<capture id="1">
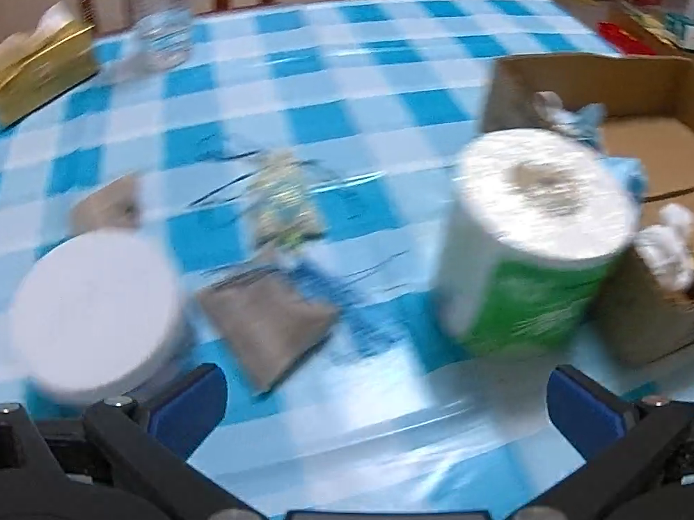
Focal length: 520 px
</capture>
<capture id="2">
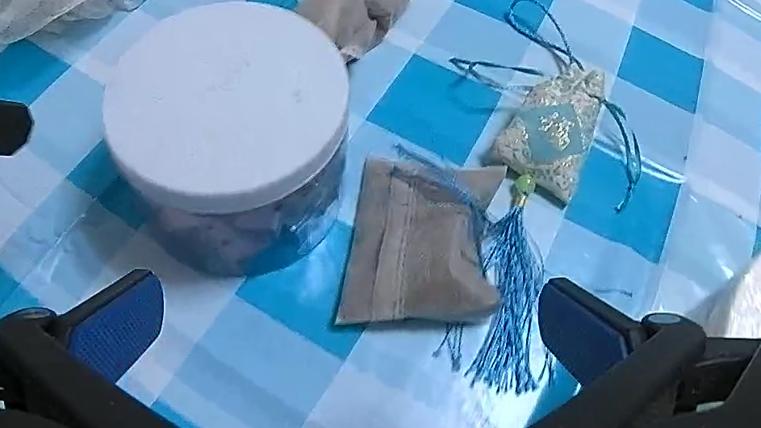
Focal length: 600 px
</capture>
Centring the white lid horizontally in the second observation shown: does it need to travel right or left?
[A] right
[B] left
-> [A]
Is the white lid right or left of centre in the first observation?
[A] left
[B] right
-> [A]
